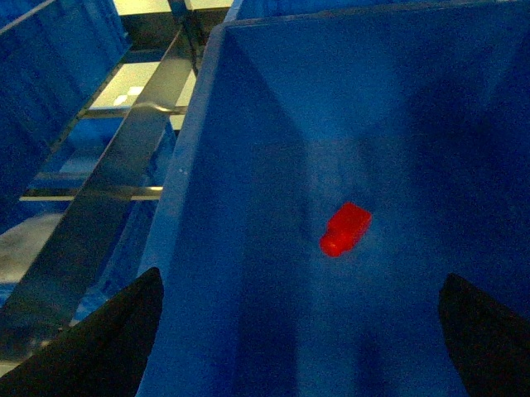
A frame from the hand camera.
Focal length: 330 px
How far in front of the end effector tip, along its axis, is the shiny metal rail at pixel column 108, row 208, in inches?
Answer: The approach depth from the fingertips to the shiny metal rail at pixel column 108, row 208 is about 12.4 inches.
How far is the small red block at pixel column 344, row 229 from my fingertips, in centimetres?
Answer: Distance from the claw tips to the small red block at pixel column 344, row 229 is estimated at 25.4 centimetres.
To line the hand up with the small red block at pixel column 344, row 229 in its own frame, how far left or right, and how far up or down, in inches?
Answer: In gripper coordinates, pointing the fingers straight at the small red block at pixel column 344, row 229 calls for a shift of 2.7 inches right and 4.9 inches down.
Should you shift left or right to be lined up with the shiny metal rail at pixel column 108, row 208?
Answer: Relative to my fingers, the shiny metal rail at pixel column 108, row 208 is on my left.
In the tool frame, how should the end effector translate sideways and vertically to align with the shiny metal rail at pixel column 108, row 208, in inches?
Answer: In the end effector's frame, pointing the fingers straight at the shiny metal rail at pixel column 108, row 208 calls for a shift of 9.3 inches left and 6.5 inches down.
